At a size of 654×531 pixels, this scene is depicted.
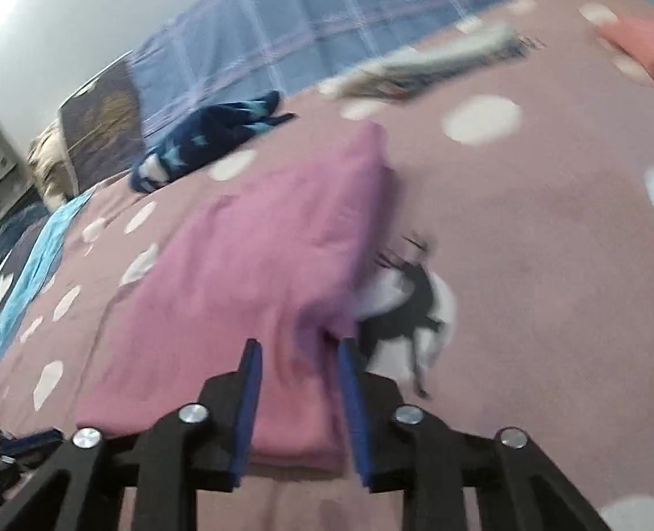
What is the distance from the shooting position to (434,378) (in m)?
0.146

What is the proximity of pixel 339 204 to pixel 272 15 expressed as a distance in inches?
39.67

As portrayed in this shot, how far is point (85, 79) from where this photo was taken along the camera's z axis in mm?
1147

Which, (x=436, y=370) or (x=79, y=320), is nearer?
(x=436, y=370)

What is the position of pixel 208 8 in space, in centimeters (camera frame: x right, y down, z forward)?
(-38.7, -89.1, 92.6)

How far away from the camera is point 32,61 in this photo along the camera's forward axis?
1.048m

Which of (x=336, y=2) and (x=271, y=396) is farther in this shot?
(x=336, y=2)

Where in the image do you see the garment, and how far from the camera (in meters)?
(250, 284), 0.216 meters

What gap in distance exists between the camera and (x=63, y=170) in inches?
46.47

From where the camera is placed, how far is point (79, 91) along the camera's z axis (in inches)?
43.25

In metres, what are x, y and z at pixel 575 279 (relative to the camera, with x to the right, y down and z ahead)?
(0.116, 0.007, 0.134)

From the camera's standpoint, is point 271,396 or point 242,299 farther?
point 242,299

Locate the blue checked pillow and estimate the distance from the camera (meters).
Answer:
(325, 20), 0.855 meters

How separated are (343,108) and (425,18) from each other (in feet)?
2.238

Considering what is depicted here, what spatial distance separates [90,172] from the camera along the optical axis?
1.174 metres

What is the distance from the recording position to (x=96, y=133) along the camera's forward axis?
3.693 ft

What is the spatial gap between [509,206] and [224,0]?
1211 mm

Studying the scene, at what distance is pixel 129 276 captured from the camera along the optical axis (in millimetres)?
359

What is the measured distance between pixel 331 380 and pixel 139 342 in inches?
6.11
